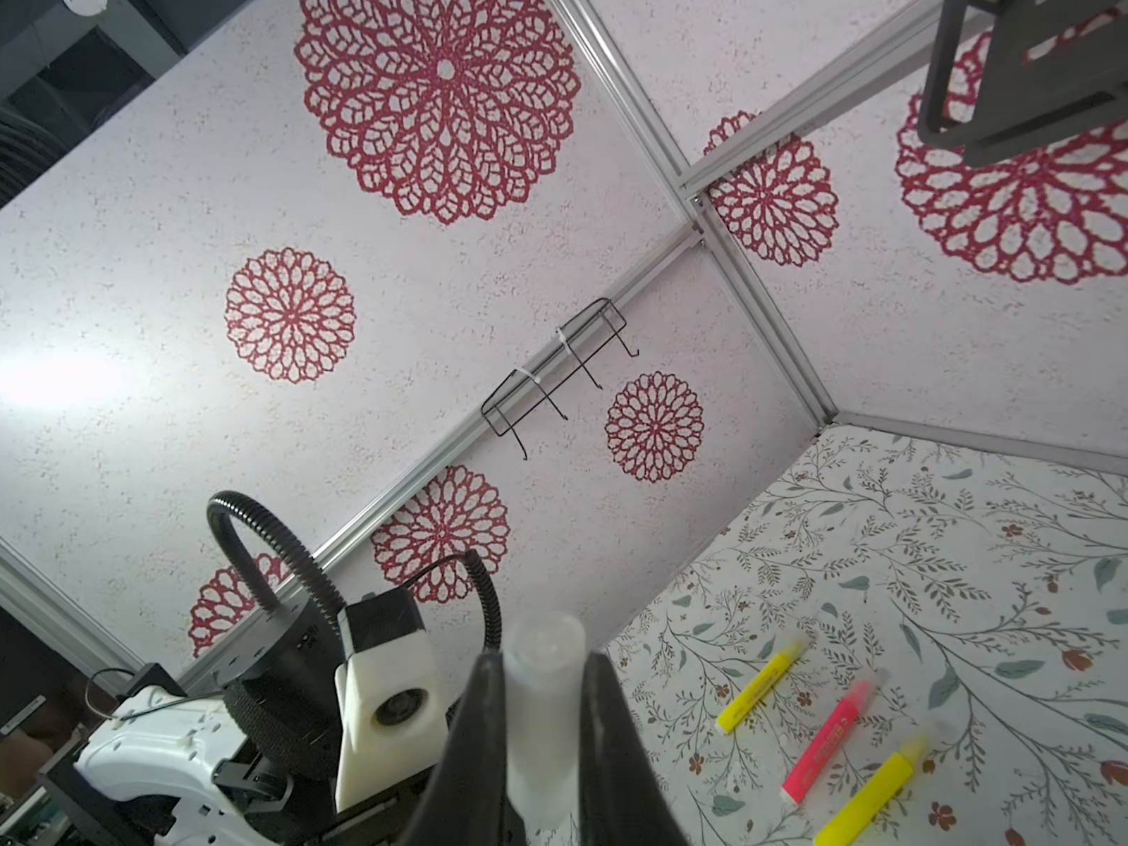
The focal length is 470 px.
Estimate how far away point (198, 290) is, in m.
0.631
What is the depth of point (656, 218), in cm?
73.5
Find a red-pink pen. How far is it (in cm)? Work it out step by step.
Position in the image: (847, 712)
Edge pixels: (787, 799), (877, 670)
Size in the image = √((877 - 787)² + (799 - 670)²) = 157 px
Real size ≈ 13.4 cm
Depth = focal length · real size / size in the image = 470 · 13.4 / 157 = 40.1 cm
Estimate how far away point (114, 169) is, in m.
0.598
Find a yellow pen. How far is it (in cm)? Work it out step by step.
Position in the image: (796, 641)
Edge pixels: (722, 729), (803, 635)
Size in the image = √((803 - 722)² + (729 - 635)²) = 124 px
Real size ≈ 12.8 cm
Depth = focal length · real size / size in the image = 470 · 12.8 / 124 = 48.5 cm
